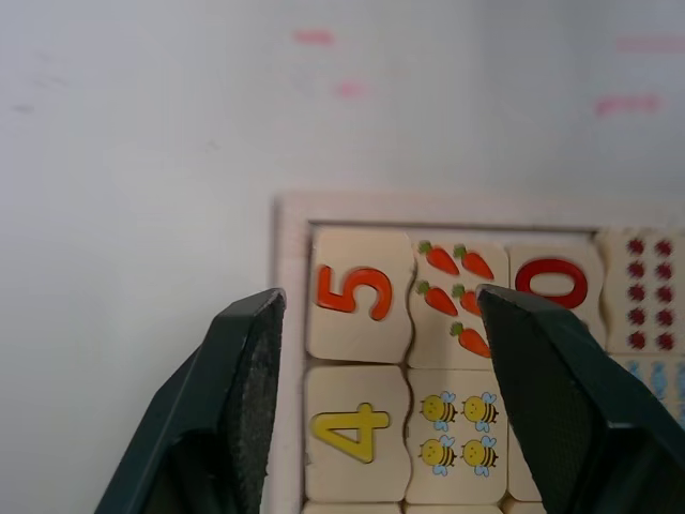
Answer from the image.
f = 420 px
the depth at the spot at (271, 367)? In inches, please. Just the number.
3.2
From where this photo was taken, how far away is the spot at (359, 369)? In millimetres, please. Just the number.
118
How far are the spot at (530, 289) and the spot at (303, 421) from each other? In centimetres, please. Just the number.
7.5
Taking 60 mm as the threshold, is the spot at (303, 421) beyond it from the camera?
yes
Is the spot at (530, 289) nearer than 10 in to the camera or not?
yes
